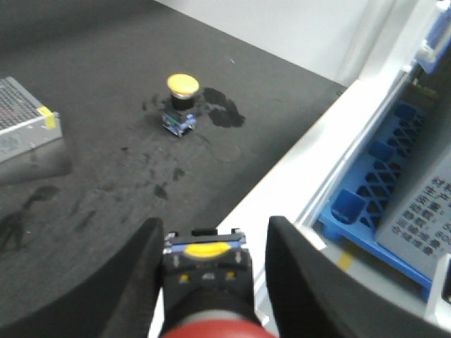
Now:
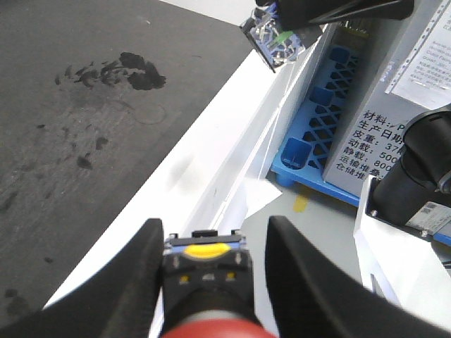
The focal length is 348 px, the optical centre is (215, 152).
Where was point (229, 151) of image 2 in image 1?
[305, 206]
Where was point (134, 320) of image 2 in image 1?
on the gripper
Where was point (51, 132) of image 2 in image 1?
[133, 155]
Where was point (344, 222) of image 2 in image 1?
[391, 289]
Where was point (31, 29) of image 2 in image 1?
[125, 54]
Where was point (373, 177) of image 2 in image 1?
[450, 257]
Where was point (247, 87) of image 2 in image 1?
[327, 140]
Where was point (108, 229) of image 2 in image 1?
hidden
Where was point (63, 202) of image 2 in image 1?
[137, 229]
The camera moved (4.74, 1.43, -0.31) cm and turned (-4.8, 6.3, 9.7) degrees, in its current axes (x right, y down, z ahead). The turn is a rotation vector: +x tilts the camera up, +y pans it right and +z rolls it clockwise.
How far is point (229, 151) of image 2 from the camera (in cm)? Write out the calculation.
In image 1: (305, 206)
Lens distortion: small
Corrected for the turn = (305, 206) rotated by (4.8, -6.3, -9.7) degrees = (270, 163)
Shift in x = 270 − 229 = 41 px
Pixels from centre = 270 − 215 = 55 px
Depth = (focal length × move right − pixels from centre × move ahead) ÷ shift = (348 × 4.74 − 55 × (-0.31)) ÷ 41 = (1649.52 − (-17.05)) ÷ 41 = 1666.57 ÷ 41 = 40.6 cm
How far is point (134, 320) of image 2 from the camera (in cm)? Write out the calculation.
In image 1: it moves with the camera, so can't triangulate
Depth by eye ≈ 7.5 cm
